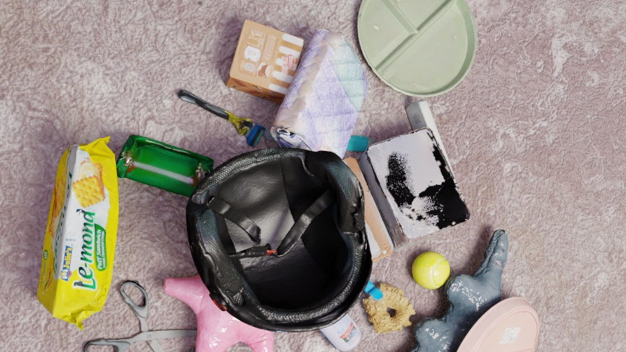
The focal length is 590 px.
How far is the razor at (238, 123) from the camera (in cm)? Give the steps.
Edge pixels: (179, 89), (257, 143)
Real size across the line of sight ≈ 15.0 cm
Size in pixels = √((257 − 179)² + (143 − 89)²) = 95 px
Distance = focal length × real size ÷ size in pixels = 590 × 15.0 ÷ 95 = 93.2 cm
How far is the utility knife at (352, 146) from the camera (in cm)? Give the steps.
Edge pixels: (263, 135), (372, 142)
Real size across the line of sight ≈ 18.2 cm
Size in pixels = √((372 − 263)² + (142 − 135)²) = 109 px
Distance = focal length × real size ÷ size in pixels = 590 × 18.2 ÷ 109 = 98.5 cm
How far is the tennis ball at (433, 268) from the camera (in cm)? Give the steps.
Edge pixels: (411, 270), (450, 270)
Real size across the line of sight ≈ 6.8 cm
Size in pixels = 450 − 411 = 39 px
Distance = focal length × real size ÷ size in pixels = 590 × 6.8 ÷ 39 = 102.9 cm
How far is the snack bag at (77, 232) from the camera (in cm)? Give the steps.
Edge pixels: (102, 137), (76, 326)
Real size across the line of sight ≈ 25.8 cm
Size in pixels = √((102 − 76)² + (326 − 137)²) = 191 px
Distance = focal length × real size ÷ size in pixels = 590 × 25.8 ÷ 191 = 79.7 cm
